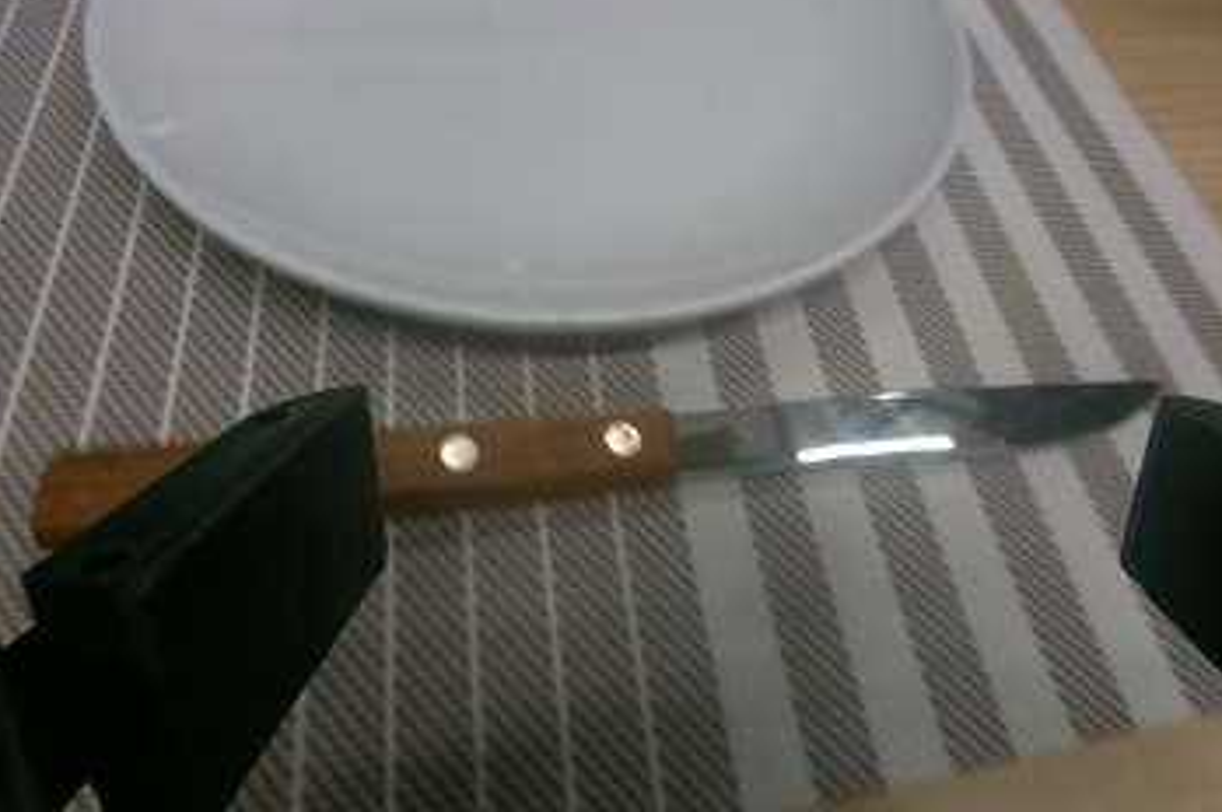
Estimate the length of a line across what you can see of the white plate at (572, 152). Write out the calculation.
Real size ≈ 16.4 cm
Edges: (127, 150), (954, 150)
Size in the image = 954 − 127 = 827 px
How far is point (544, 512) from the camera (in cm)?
13.1
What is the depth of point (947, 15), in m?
0.194
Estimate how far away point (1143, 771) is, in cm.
12.1
